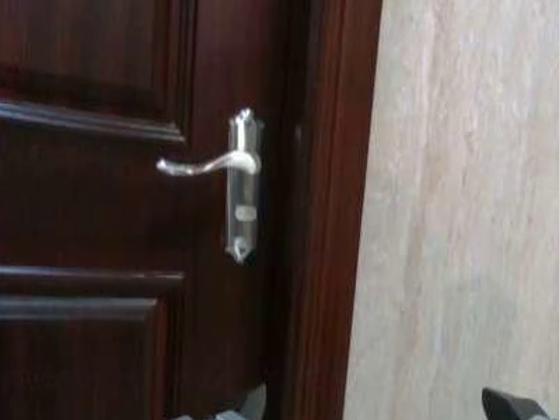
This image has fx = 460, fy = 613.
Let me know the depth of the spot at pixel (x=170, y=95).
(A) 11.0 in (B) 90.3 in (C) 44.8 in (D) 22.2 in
D
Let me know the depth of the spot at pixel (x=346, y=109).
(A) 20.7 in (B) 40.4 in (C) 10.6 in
A
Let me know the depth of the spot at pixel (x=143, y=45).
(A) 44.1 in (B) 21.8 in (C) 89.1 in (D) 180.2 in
B
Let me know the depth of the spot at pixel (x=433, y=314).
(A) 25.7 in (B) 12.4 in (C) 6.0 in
A
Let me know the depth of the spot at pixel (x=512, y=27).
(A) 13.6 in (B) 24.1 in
B
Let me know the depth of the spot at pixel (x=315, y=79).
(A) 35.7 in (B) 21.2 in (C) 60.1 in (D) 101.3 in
B
